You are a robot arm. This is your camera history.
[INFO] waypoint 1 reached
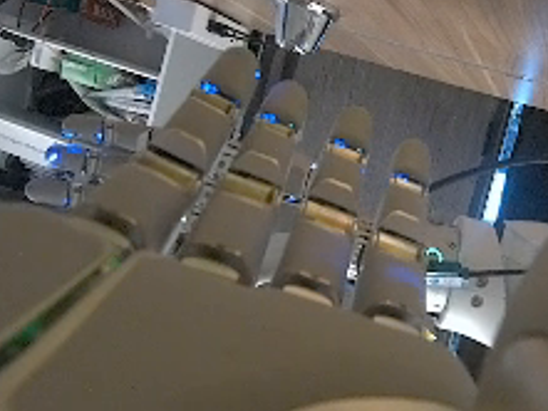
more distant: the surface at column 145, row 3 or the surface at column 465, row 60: the surface at column 145, row 3
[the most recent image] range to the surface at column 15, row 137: 235 centimeters
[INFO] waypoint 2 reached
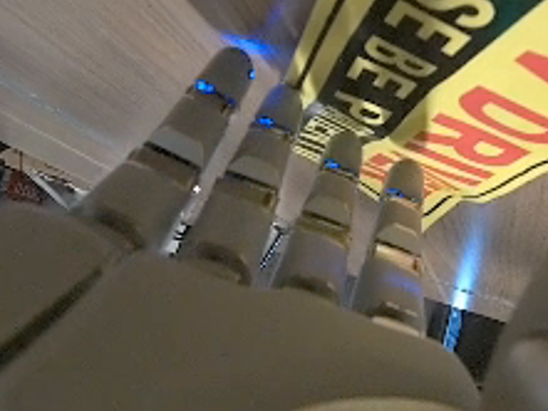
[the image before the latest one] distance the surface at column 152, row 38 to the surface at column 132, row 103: 30 centimeters
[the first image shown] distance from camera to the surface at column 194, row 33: 88 centimeters
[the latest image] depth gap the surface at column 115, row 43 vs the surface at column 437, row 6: 12 centimeters
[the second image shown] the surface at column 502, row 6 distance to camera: 11 centimeters
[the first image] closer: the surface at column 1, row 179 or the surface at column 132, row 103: the surface at column 132, row 103
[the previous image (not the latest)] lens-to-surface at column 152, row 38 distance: 225 centimeters
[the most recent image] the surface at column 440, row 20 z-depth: 13 centimeters
